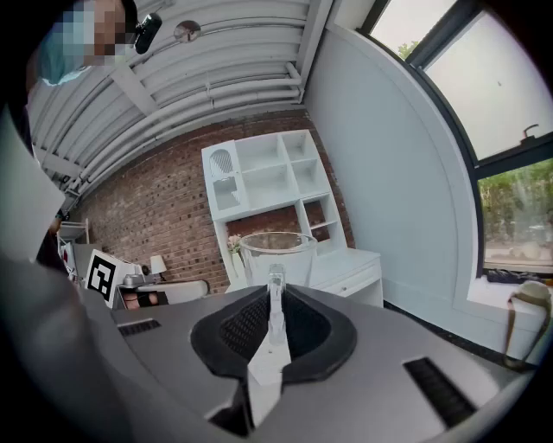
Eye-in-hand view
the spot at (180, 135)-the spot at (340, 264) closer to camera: The spot at (340, 264).
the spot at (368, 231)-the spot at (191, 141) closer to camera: The spot at (368, 231).
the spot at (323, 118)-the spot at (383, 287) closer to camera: The spot at (383, 287).
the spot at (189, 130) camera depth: 1.3 m.
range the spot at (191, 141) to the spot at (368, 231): 2.2 m.
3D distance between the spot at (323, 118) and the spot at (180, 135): 1.8 m.
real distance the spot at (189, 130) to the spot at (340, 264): 2.2 m.
